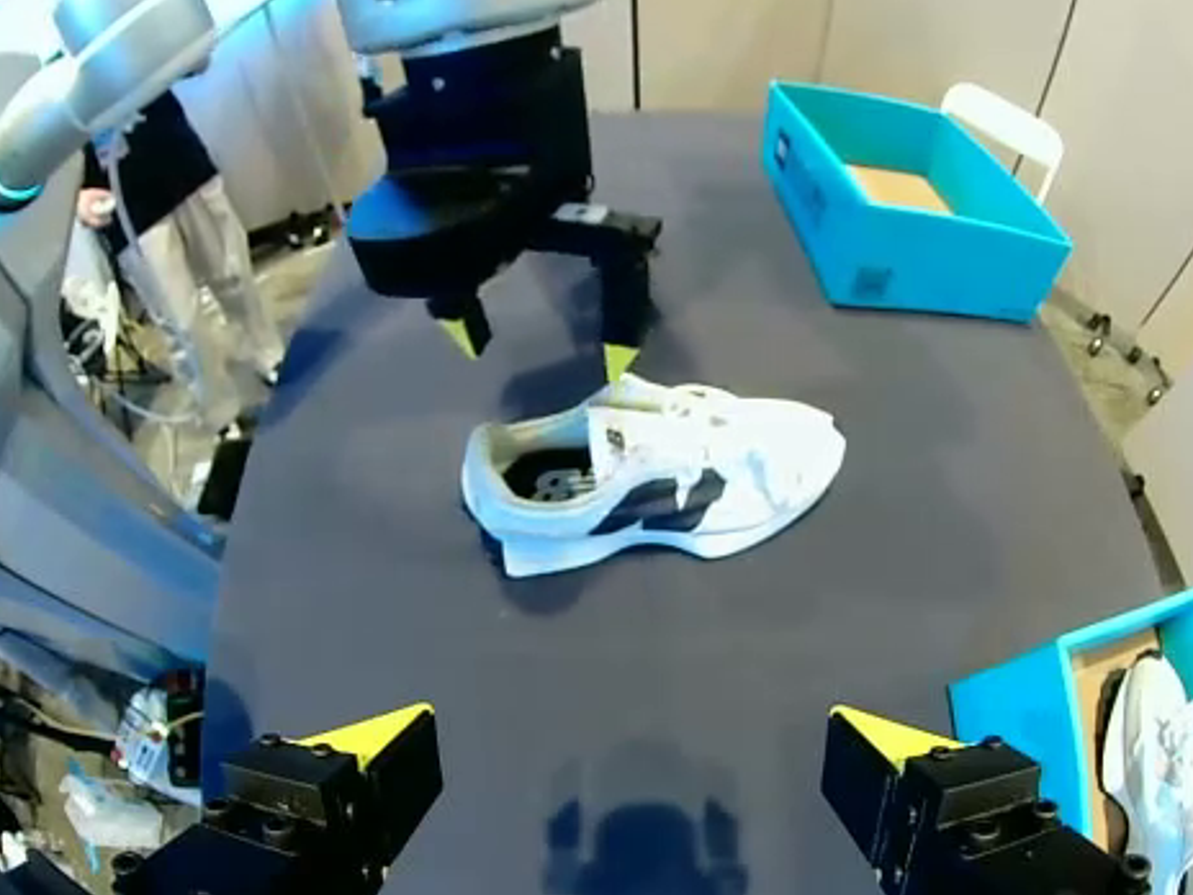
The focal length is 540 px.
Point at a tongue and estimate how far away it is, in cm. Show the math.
Location: (623, 433)
Opposite edges: (590, 443), (659, 443)
Span in the image = 659 - 590 = 69 px
Physical span ≈ 4.6 cm
Distance = focal length * physical span / span in the image = 540 * 4.6 / 69 = 36.0 cm
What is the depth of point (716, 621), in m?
0.40
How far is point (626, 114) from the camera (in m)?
0.78
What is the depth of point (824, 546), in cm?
41.8
